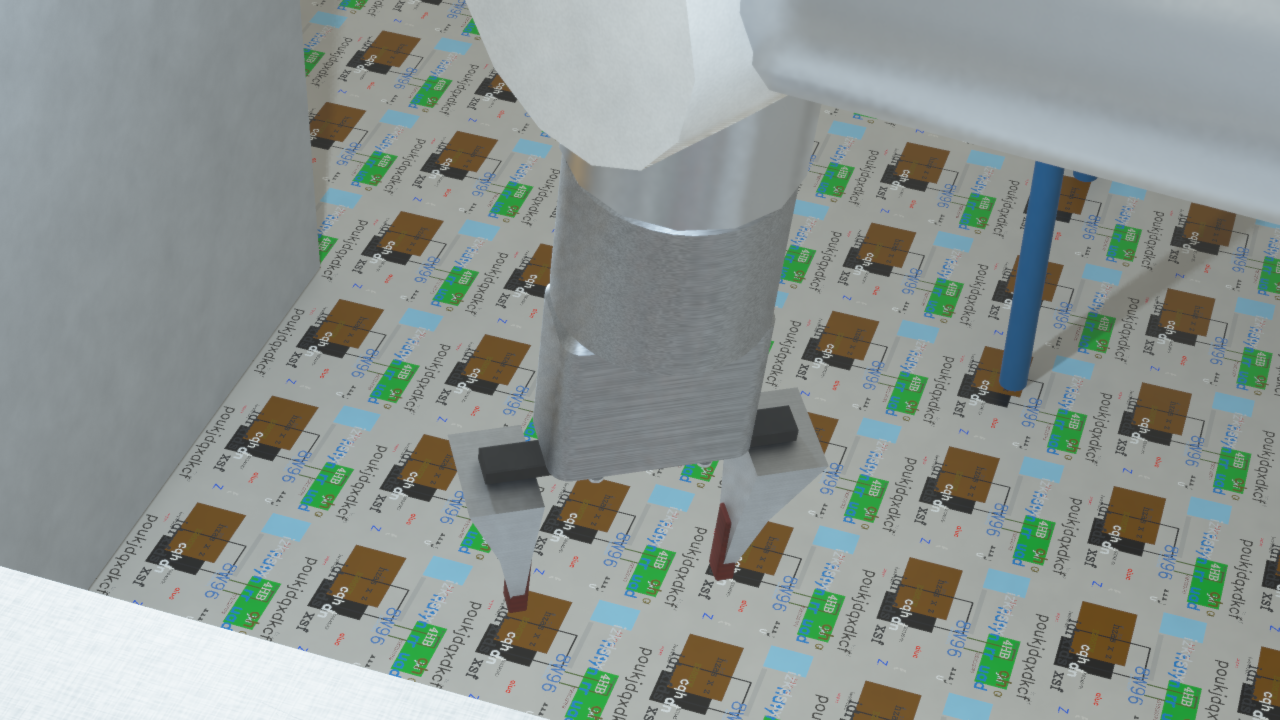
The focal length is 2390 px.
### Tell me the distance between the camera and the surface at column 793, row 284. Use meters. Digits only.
2.52

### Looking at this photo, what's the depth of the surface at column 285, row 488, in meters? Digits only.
2.26

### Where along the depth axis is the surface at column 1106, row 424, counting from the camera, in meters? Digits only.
2.36

